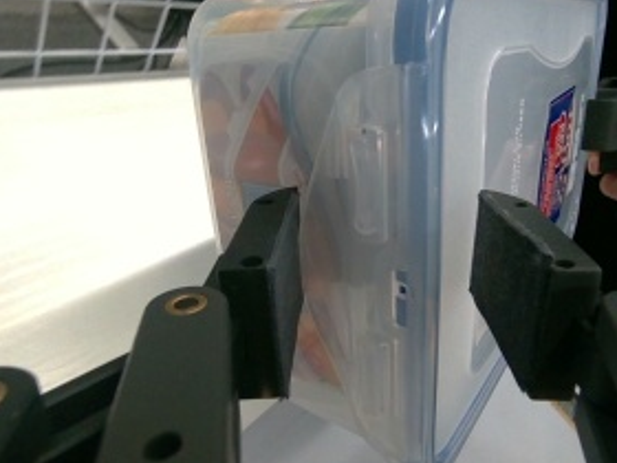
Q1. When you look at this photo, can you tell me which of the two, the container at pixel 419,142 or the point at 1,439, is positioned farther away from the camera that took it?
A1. The container at pixel 419,142.

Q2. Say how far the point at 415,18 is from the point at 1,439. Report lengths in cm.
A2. 9.2cm.

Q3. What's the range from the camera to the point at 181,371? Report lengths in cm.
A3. 6.3cm.

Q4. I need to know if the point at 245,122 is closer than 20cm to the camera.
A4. Yes.

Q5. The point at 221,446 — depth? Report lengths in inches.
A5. 2.1in.

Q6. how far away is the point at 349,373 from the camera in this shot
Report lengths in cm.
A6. 14.3cm.

